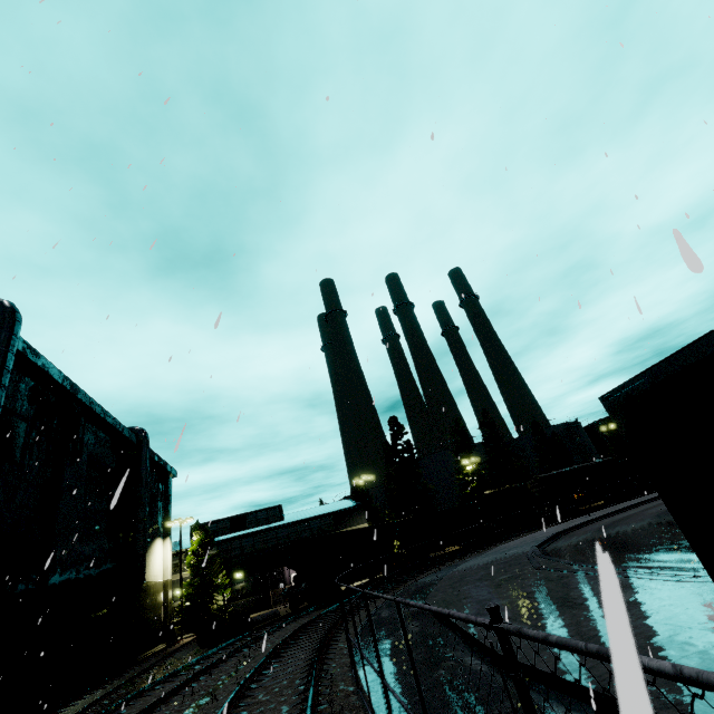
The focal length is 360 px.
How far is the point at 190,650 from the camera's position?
22625mm

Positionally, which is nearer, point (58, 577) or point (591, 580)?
point (591, 580)

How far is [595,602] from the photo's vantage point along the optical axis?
8.80 meters

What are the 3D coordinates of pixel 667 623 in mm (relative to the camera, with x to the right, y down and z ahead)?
(5698, 4879, 6547)

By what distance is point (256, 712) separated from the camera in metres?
8.05

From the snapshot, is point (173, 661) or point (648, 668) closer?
point (648, 668)

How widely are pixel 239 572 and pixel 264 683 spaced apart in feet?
109

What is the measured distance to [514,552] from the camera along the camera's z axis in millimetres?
23609

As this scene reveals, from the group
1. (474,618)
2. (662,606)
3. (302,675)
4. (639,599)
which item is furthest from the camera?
(302,675)

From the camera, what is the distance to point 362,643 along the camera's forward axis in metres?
12.2

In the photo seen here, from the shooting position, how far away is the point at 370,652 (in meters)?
10.8

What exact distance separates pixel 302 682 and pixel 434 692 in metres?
4.05

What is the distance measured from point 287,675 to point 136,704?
6230mm

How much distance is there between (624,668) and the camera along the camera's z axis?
0.95 ft

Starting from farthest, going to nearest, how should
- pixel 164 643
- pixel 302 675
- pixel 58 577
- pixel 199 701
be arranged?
pixel 164 643 → pixel 58 577 → pixel 199 701 → pixel 302 675

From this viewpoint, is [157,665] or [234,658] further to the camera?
[157,665]

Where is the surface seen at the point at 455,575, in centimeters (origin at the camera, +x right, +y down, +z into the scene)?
(582, 1285, 2103)

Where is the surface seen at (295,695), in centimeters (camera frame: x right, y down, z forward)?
(-145, 791, 834)

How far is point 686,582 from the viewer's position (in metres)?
8.36

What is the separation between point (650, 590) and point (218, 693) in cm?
1244

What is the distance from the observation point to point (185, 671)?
1494cm

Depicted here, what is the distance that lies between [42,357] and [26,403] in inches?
98.7

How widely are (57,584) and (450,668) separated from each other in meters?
21.1
